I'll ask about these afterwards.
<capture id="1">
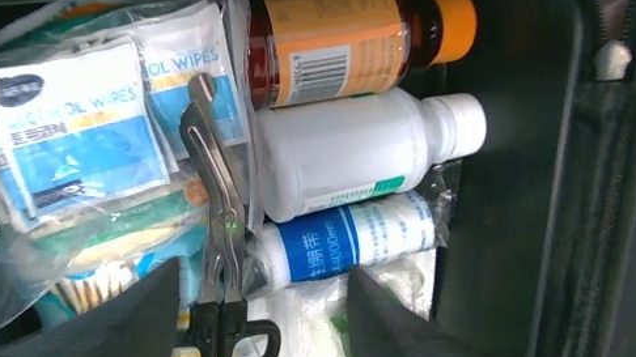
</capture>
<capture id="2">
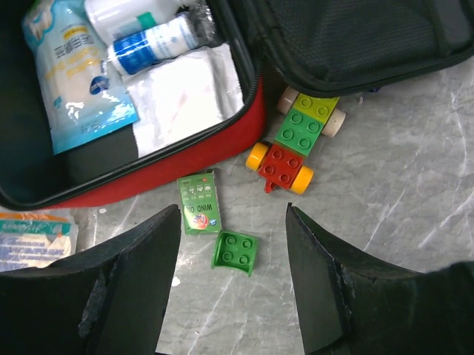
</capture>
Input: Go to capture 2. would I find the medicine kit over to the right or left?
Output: right
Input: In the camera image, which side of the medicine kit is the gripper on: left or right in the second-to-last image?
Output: right
